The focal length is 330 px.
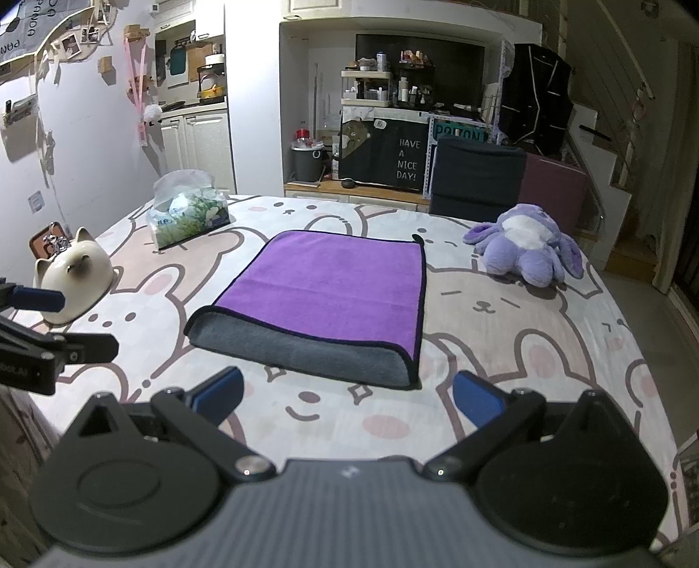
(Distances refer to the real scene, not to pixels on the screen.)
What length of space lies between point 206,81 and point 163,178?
241.1 centimetres

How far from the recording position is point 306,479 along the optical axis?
0.173 feet

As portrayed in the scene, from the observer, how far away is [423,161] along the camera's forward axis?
6.745ft

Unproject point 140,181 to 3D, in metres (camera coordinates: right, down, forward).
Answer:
(-0.852, -0.469, 1.063)

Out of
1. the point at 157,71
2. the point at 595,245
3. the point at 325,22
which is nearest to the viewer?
the point at 325,22

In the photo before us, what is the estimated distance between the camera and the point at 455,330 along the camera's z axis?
1.413ft

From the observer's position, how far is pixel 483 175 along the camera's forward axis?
117.7cm

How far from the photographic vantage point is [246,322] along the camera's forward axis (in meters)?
0.40

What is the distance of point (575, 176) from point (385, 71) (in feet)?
4.56

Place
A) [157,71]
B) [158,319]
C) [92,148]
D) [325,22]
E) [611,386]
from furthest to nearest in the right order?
[157,71] > [325,22] > [92,148] > [158,319] > [611,386]

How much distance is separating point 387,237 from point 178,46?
321.6 centimetres

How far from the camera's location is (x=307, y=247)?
587 millimetres

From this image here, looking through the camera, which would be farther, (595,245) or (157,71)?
(157,71)

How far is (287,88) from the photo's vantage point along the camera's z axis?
6.400ft

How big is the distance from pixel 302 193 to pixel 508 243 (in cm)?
205.2

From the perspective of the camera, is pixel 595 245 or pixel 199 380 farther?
pixel 595 245

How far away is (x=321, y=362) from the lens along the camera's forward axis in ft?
1.20

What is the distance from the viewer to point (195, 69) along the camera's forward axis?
7.296 ft

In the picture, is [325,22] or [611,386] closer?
[611,386]

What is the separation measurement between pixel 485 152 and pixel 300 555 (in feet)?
4.46

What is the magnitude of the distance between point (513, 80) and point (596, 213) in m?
1.13

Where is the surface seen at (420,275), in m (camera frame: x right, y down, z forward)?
(0.117, -0.035, 0.526)

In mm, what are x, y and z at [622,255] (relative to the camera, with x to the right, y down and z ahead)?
(2190, -332, 1903)
